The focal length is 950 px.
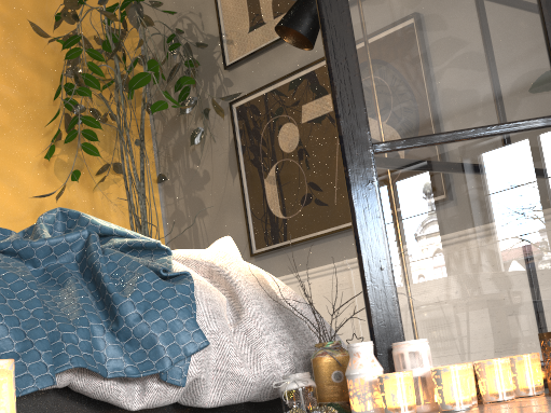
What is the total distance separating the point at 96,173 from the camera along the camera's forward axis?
5113mm

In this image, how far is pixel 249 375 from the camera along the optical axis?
247cm

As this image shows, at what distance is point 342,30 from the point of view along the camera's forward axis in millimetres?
2495

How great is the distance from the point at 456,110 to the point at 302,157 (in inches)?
82.2

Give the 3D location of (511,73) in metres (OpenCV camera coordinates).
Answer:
(0.60, -0.34, 2.46)

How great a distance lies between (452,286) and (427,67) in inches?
22.3

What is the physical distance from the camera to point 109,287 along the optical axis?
7.79ft

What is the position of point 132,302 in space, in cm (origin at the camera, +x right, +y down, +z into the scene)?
(-36, 24, 235)

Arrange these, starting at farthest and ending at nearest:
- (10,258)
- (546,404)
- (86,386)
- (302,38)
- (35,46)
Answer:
(35,46), (302,38), (10,258), (86,386), (546,404)

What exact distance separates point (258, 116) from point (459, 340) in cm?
257

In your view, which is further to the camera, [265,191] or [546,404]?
[265,191]

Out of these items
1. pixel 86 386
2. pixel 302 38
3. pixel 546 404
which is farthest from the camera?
pixel 302 38

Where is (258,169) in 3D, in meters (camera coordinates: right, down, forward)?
(-0.09, -0.18, 4.75)

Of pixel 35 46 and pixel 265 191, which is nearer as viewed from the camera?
pixel 265 191

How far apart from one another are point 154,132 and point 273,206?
3.66ft

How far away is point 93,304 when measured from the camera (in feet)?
7.69

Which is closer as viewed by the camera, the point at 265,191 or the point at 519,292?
the point at 519,292

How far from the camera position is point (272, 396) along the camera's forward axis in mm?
2546

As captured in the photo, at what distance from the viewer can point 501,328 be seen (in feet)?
7.73

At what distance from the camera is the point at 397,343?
2226 millimetres

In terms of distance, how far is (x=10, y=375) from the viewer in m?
1.27

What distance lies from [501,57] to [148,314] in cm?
111

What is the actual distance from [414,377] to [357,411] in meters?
0.16
